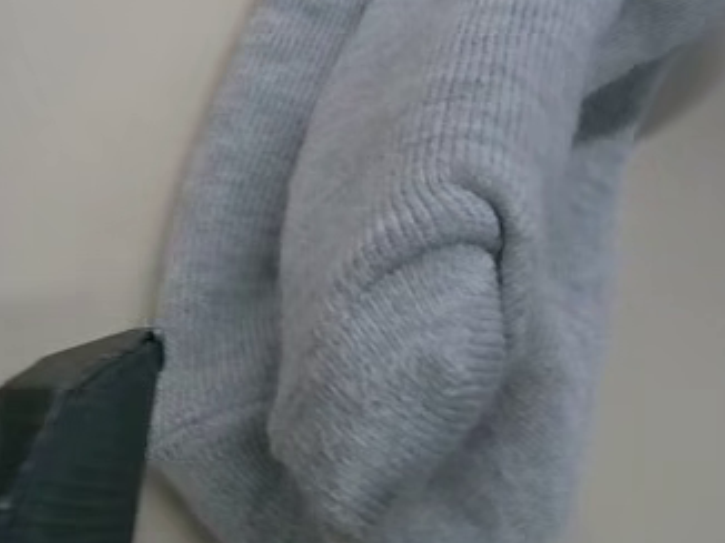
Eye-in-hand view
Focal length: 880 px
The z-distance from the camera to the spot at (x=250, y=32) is 6.1 inches.
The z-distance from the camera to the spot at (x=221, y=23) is 6.2 inches.
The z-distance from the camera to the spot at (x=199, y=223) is 5.3 inches.
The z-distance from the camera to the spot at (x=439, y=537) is 4.7 inches.
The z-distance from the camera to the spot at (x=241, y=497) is 4.5 inches.
